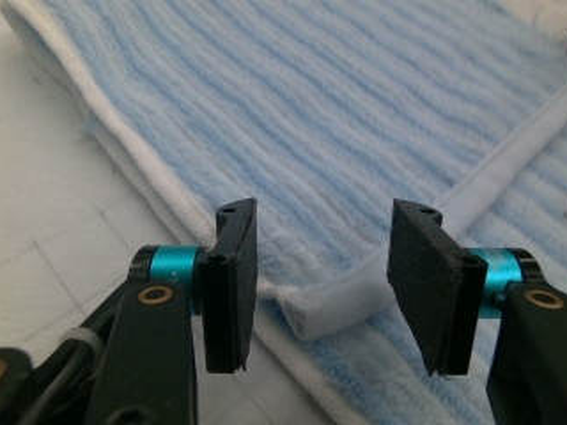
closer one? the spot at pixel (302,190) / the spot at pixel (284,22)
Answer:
The spot at pixel (302,190).
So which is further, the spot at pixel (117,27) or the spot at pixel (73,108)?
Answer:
The spot at pixel (117,27).
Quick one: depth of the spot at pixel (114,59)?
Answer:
Approximately 6.4 inches.
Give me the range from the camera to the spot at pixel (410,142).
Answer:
Approximately 6.4 inches.
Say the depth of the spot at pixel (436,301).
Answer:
Approximately 2.9 inches.
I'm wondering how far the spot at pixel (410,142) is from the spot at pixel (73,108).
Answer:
Approximately 5.3 inches.
